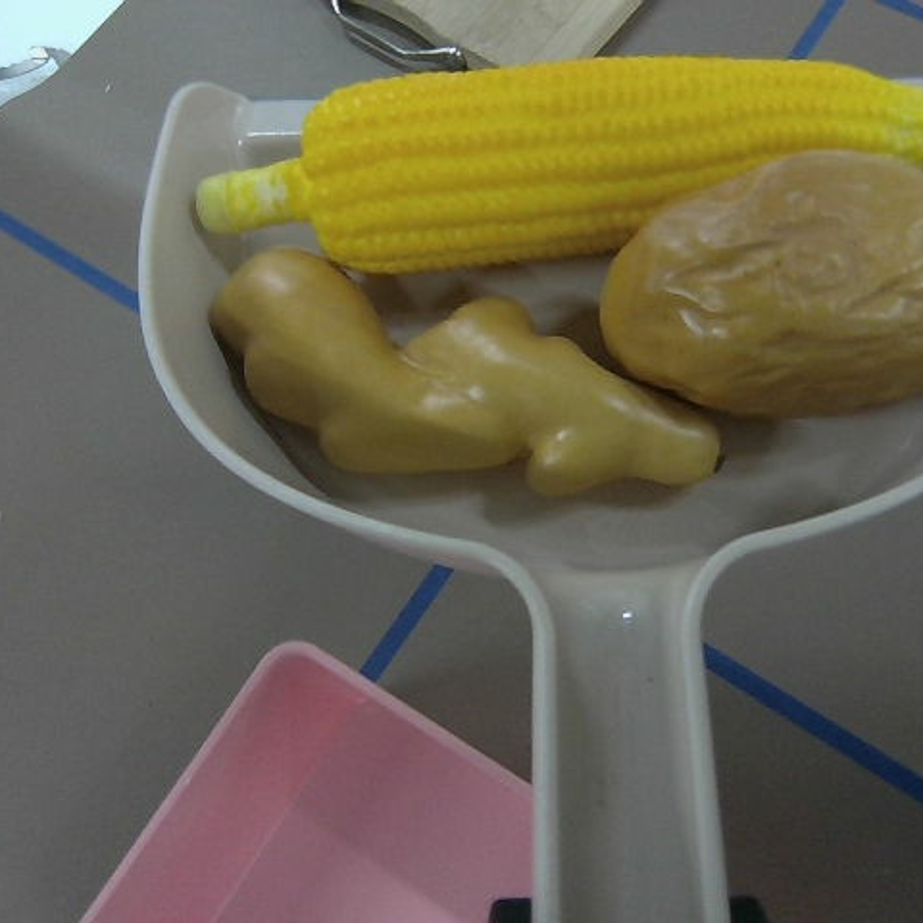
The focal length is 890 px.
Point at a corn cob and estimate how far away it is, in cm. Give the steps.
Pixel: (529, 162)
Opposite edges: (583, 60), (603, 250)
Span in the image = √((603 - 583)² + (250 - 60)²) = 191 px
Actual span ≈ 4.3 cm
Depth = focal length · actual span / span in the image = 890 · 4.3 / 191 = 20.0 cm
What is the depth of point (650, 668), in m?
0.157
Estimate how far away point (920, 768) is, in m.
0.400
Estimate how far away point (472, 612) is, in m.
0.436
